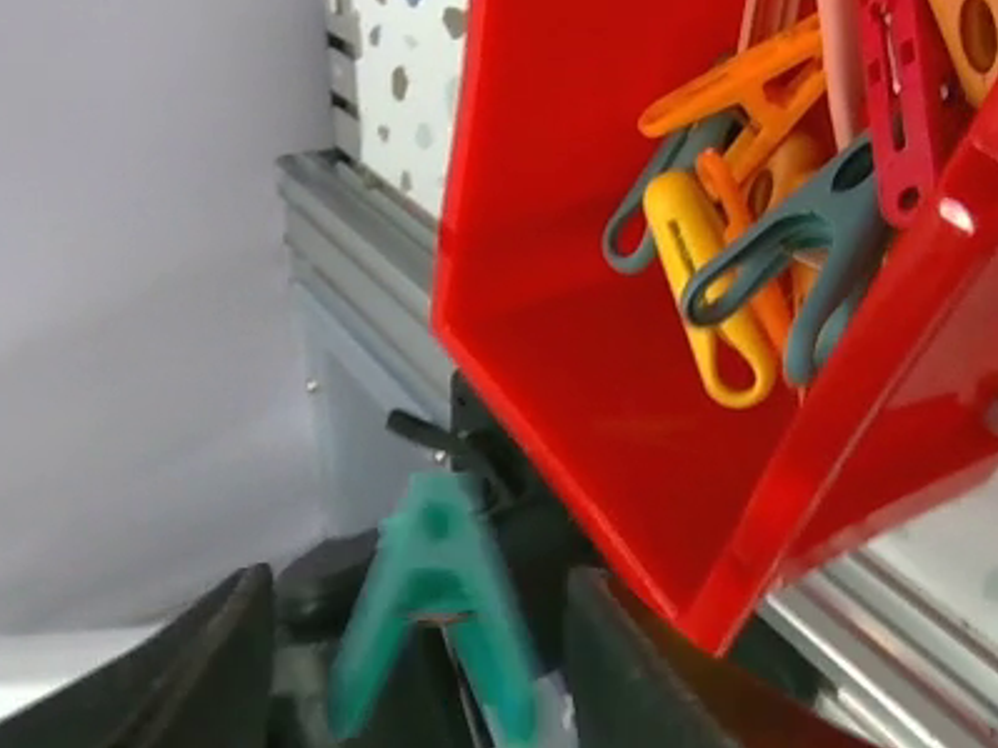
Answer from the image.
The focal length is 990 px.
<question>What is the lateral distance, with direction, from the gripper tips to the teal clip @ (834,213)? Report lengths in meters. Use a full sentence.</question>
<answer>The off-center distance of the teal clip @ (834,213) from the gripper centerline is 0.081 meters to the right.</answer>
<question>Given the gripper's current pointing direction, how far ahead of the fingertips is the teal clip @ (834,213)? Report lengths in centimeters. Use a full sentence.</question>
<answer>The along-axis distance from the fingertips to the teal clip @ (834,213) works out to 8.1 centimeters.</answer>
